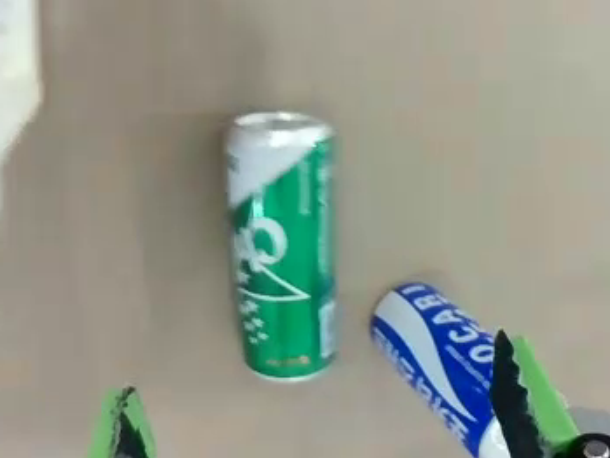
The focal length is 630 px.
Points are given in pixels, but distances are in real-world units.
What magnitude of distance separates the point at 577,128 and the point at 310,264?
0.715ft

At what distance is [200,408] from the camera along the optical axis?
14.80 inches

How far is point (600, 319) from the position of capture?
46.9cm

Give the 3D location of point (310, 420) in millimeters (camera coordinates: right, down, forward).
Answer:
(3, 126, 406)

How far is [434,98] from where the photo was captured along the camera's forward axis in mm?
357

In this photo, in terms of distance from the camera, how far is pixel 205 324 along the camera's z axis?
1.177ft

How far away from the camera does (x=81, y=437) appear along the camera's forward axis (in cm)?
35.7

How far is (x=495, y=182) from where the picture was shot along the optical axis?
1.280 ft

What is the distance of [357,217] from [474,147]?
0.281ft

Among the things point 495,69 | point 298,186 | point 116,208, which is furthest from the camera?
point 495,69

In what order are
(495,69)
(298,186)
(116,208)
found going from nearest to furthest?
(298,186)
(116,208)
(495,69)

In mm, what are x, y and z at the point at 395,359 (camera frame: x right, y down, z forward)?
(52, 76, 362)

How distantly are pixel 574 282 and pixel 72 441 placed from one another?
14.37 inches

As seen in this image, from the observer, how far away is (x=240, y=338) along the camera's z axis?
36.9 cm

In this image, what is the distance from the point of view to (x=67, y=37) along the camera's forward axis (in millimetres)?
284

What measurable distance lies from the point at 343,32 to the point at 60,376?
0.249 metres

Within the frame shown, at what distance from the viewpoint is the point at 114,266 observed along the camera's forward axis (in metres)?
0.330

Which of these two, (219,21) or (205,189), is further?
(205,189)

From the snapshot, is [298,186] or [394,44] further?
[394,44]

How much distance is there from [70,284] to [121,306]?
0.031 meters

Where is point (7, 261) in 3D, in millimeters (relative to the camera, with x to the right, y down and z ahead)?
(-157, 18, 310)

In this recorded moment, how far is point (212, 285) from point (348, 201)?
91 millimetres
